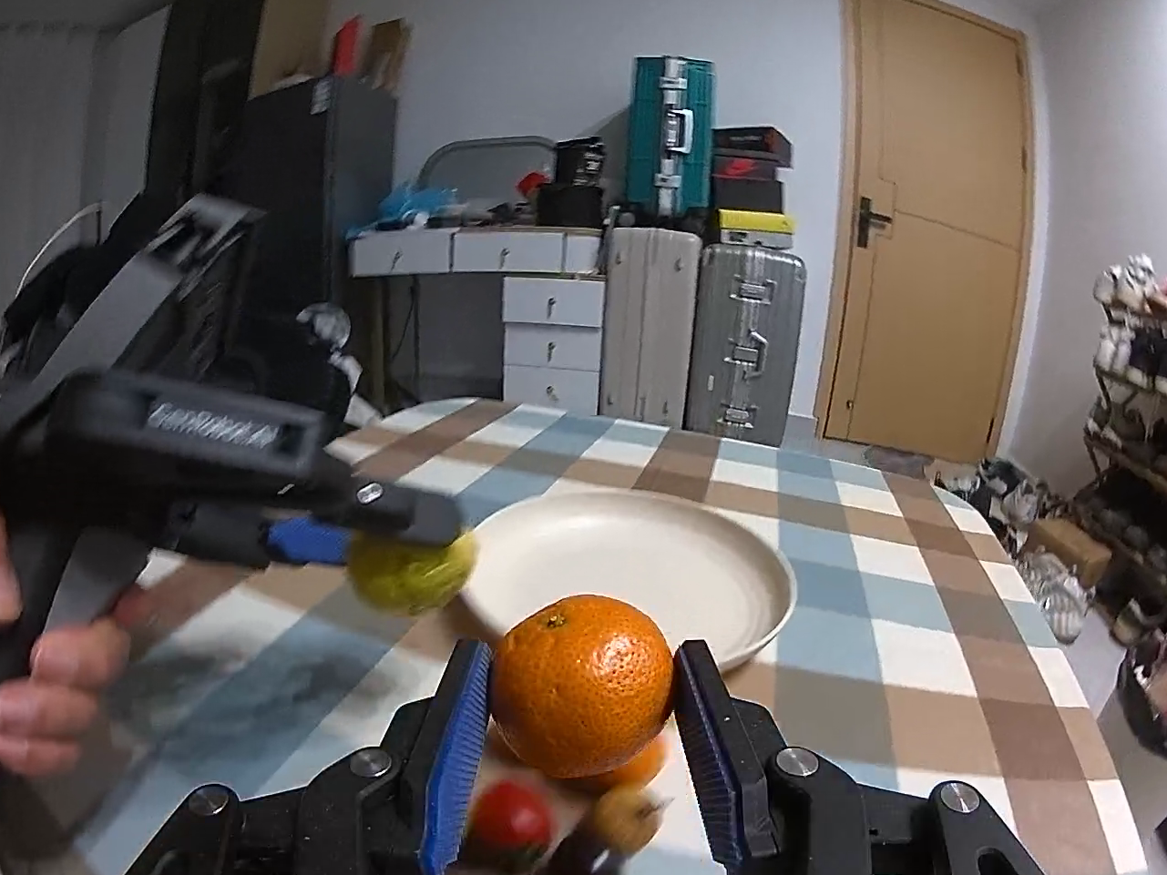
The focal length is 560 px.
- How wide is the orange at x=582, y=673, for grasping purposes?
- Somewhere near 1.6 in.
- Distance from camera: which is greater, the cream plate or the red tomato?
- The cream plate is more distant.
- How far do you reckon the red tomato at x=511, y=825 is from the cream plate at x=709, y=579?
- Straight line: 9.2 in.
